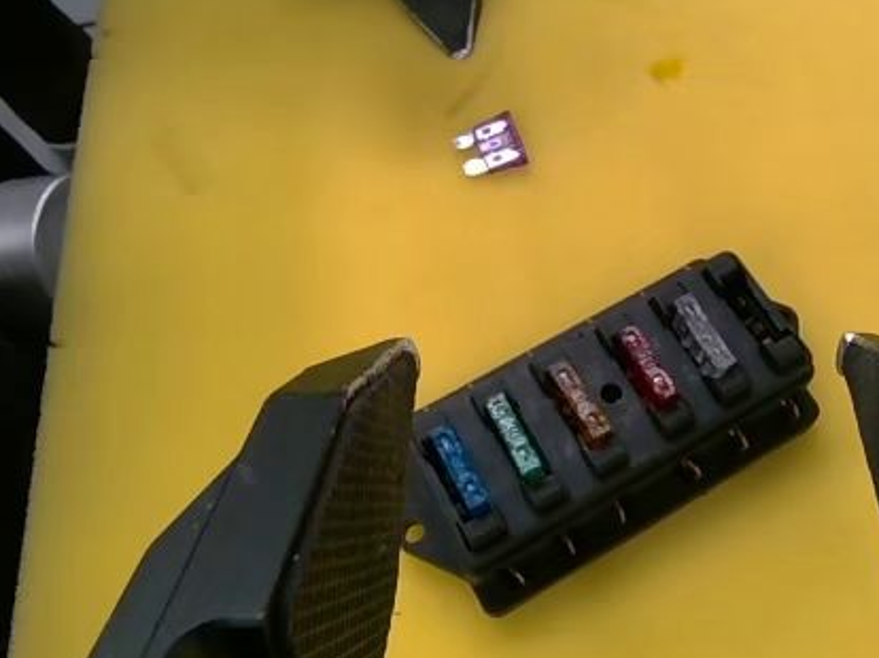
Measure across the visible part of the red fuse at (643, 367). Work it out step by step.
Physical size ≈ 2.1 cm
Opposite edges: (620, 330), (670, 409)
Size in pixels = sqrt((670 - 620)^2 + (409 - 330)^2) = 93 px
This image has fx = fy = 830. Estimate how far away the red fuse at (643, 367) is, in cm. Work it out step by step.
Distance from the camera = focal length * physical size / size in pixels = 830 * 2.1 / 93 = 18.7 cm
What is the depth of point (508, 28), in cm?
26.3
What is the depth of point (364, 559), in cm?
7.8
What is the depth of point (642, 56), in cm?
25.7
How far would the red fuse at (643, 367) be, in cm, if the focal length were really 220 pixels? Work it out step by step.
Distance from the camera = focal length * physical size / size in pixels = 220 * 2.1 / 93 = 5.0 cm
